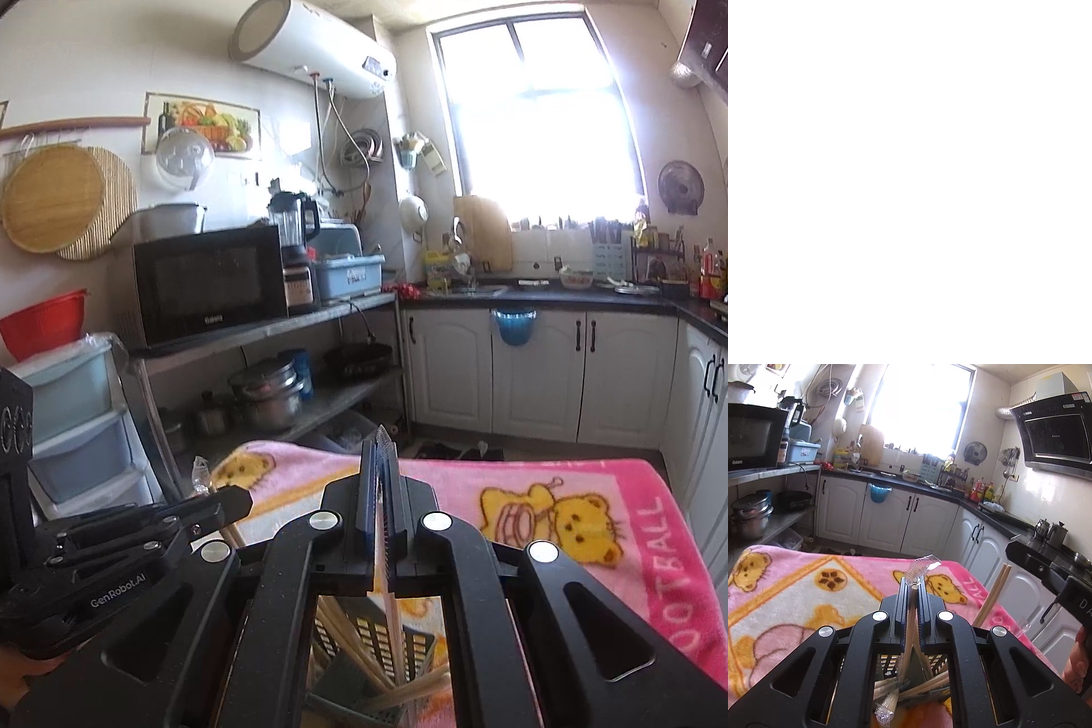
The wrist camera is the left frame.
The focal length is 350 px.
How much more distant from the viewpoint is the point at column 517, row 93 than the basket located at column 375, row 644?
127.2 cm.
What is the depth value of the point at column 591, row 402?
119.3 cm.
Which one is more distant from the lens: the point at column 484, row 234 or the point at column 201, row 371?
The point at column 484, row 234.
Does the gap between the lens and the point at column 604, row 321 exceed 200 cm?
Nope.
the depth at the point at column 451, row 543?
6.7 cm.
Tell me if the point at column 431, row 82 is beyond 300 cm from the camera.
Nope.
